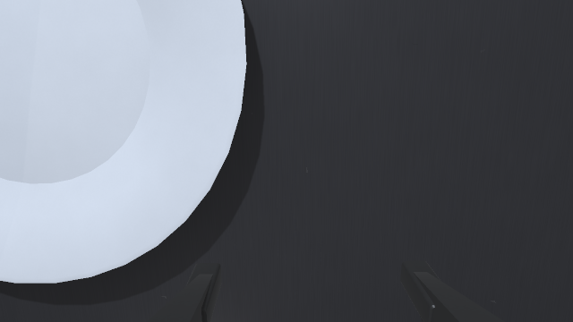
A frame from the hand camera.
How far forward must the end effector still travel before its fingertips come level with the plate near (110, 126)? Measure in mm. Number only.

79

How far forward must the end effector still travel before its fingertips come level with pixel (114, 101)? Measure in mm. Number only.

80

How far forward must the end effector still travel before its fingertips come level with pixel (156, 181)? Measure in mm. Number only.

68

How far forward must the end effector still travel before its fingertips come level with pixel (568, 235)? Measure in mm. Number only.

66

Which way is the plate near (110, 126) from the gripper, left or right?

left

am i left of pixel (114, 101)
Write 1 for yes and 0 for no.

0

